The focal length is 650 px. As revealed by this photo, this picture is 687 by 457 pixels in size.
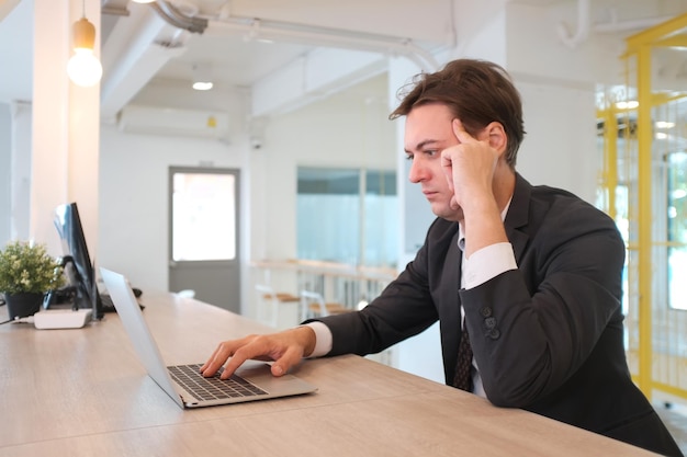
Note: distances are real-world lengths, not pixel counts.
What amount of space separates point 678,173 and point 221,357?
10.5ft

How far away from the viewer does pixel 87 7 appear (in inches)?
112

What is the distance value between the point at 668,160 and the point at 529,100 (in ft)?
2.83

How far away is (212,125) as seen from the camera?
707cm

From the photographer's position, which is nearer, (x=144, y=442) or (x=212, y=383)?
(x=144, y=442)

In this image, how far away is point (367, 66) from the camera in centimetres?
512

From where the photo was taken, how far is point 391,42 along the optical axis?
158 inches

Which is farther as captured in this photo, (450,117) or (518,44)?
(518,44)

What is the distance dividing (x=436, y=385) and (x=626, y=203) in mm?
3241

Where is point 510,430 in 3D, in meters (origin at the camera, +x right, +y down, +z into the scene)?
(0.24, 0.29, 0.93)

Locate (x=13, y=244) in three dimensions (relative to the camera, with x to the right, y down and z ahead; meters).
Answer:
(-1.11, 0.06, 2.17)

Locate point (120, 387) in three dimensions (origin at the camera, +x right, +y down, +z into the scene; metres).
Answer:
(-0.42, 0.30, 1.21)

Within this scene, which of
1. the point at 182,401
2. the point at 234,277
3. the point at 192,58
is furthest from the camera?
the point at 234,277

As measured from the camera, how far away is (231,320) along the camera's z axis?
7.04 feet

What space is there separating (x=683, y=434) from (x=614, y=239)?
9.73 ft

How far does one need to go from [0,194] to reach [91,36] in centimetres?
435

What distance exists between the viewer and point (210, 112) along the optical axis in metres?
7.12

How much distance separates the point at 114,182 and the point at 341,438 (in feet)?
21.6

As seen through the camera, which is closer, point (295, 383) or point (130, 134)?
point (295, 383)

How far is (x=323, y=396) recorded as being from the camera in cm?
113

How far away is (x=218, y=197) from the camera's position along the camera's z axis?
7.60m

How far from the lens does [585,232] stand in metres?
1.23

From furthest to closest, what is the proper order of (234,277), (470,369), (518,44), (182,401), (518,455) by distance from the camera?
(234,277), (518,44), (470,369), (182,401), (518,455)
